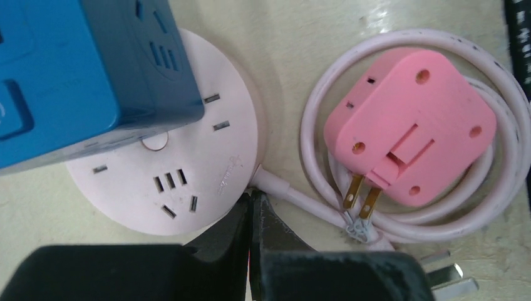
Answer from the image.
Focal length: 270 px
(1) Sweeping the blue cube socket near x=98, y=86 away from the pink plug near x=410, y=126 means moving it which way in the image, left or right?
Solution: Left.
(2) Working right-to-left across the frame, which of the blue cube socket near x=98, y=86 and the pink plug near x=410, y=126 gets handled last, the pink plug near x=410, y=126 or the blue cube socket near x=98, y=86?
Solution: The blue cube socket.
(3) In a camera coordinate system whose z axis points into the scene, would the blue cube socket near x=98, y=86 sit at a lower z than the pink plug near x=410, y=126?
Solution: Yes.
